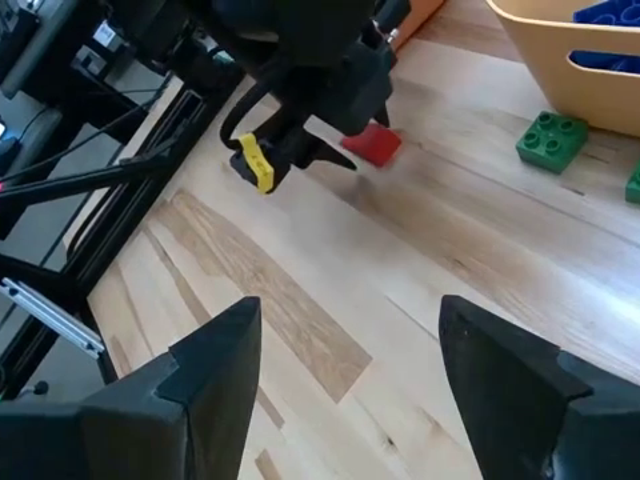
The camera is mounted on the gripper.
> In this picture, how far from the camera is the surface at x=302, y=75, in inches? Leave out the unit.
11.8
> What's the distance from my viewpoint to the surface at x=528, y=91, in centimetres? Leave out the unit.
34.7
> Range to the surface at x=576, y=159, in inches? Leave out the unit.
12.1
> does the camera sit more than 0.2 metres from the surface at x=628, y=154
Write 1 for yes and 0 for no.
1
